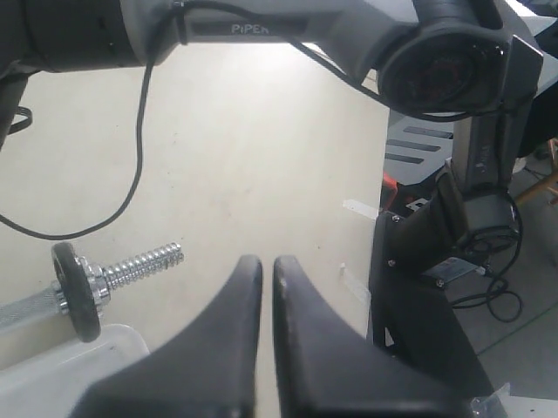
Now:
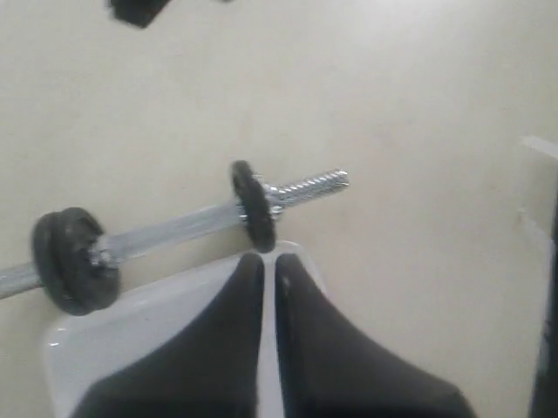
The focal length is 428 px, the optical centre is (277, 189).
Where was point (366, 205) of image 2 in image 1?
[204, 275]
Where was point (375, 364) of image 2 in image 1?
on the gripper
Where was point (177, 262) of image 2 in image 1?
out of view
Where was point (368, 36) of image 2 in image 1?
[201, 113]
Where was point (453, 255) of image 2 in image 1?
hidden
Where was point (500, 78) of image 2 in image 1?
[318, 150]
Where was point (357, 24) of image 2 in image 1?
[189, 102]
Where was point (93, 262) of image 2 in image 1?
out of view
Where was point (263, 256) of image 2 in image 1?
[91, 346]
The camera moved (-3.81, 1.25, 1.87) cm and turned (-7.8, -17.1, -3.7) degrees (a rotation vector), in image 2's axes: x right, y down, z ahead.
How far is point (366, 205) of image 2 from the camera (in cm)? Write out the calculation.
In image 1: (204, 275)
Lens distortion: small
Corrected for the turn = (204, 275) rotated by (7.8, 17.1, 3.7) degrees = (330, 214)
Parallax in x = 330 - 366 = -36 px
Pixels from centre = 330 - 277 = 53 px
Depth = (focal length × move right - pixels from centre × move ahead) / parallax = (428 × (-3.81) - 53 × 1.87) / (-36) = (-1630.68 - 99.11) / (-36) = -1729.79 / (-36) = 48.0 cm
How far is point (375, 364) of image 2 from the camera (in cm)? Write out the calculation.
In image 1: it moves with the camera, so can't triangulate
Estimated depth ≈ 6.2 cm
